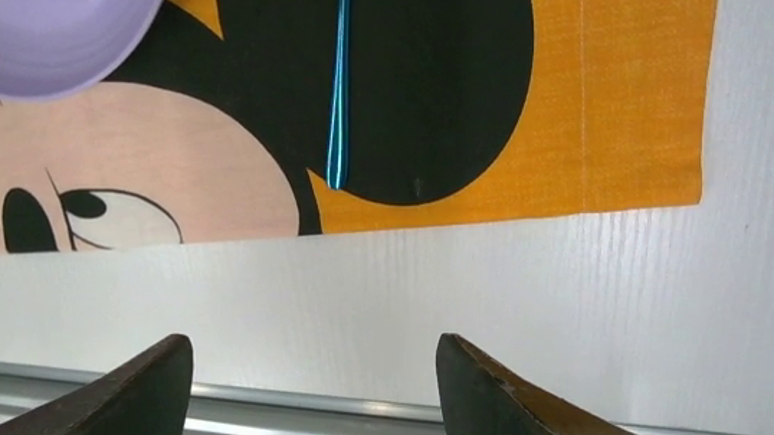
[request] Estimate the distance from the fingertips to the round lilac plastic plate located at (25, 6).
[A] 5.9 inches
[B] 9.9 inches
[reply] [B]
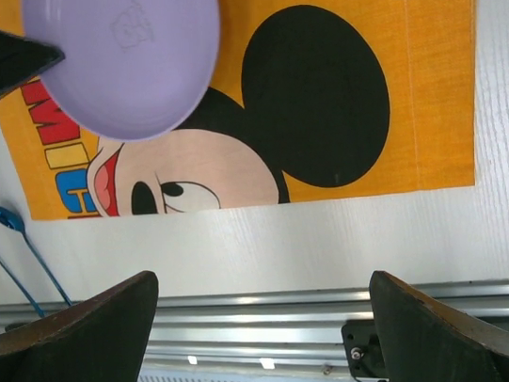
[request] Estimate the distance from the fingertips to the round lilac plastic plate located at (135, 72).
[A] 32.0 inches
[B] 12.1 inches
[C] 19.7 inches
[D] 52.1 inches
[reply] [B]
